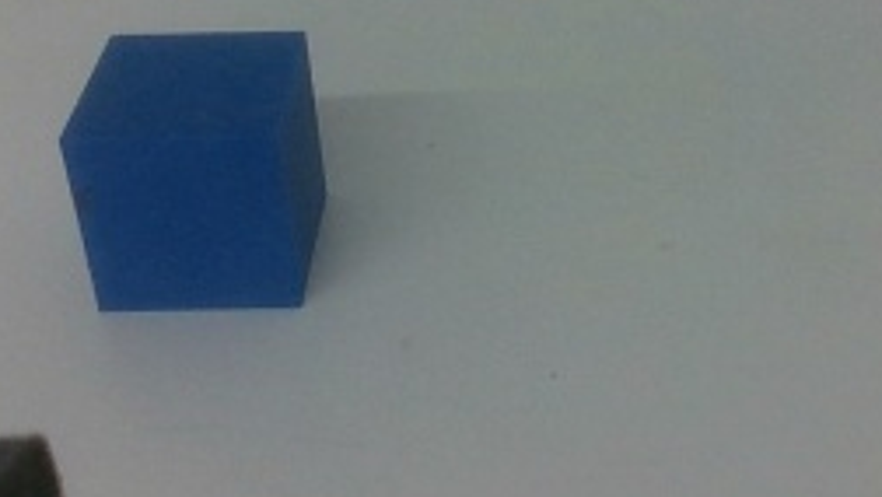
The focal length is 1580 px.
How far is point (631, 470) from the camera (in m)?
0.340
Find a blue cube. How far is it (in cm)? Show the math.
Position in the image: (190, 131)
Endpoints: (188, 37), (197, 307)
Apparent size = sqrt((197 - 188)**2 + (307 - 37)**2) = 270 px
Physical size ~ 6.7 cm
Depth = focal length * physical size / apparent size = 1580 * 6.7 / 270 = 39.2 cm
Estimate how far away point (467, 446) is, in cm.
34.8
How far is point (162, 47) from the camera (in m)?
0.396
